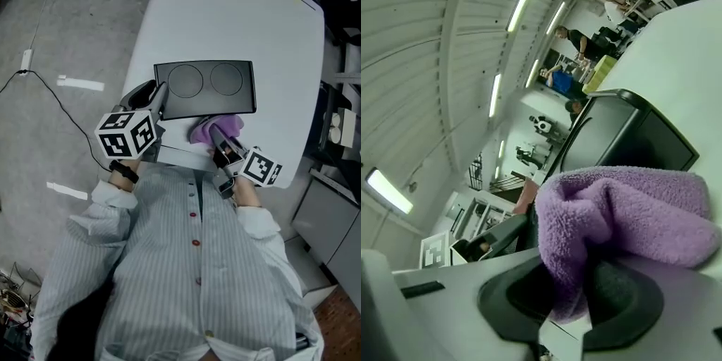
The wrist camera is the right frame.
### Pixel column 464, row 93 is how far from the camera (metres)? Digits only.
2.81

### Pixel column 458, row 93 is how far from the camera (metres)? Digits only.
2.63

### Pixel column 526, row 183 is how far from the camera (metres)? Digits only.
2.37

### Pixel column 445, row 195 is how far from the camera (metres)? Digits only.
3.89

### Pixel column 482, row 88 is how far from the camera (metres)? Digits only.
3.37

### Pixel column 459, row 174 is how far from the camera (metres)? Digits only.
4.21

